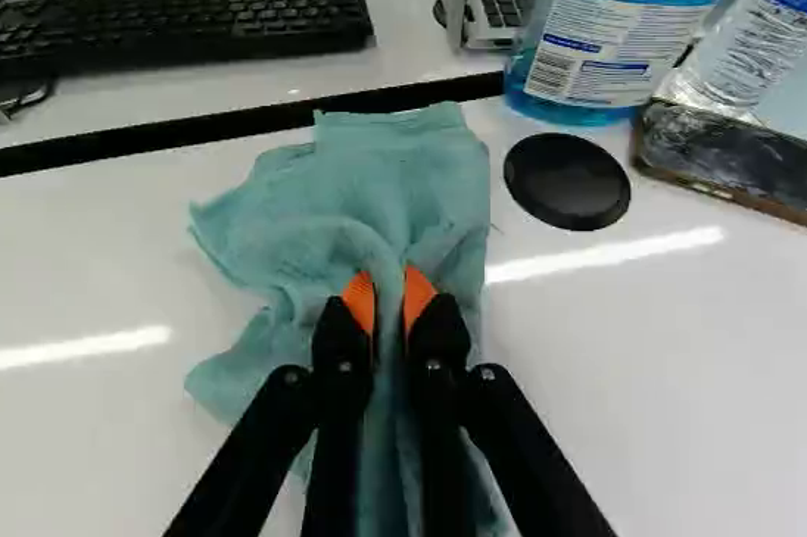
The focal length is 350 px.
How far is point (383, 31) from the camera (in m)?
0.351
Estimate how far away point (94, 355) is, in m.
0.197
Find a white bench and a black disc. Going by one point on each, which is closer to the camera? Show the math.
White bench: pixel (65, 449), depth ≈ 17.3 cm
Black disc: pixel (567, 181), depth ≈ 25.7 cm
Compare the depths: 17.3 < 25.7
Answer: white bench
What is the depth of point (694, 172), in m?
0.249
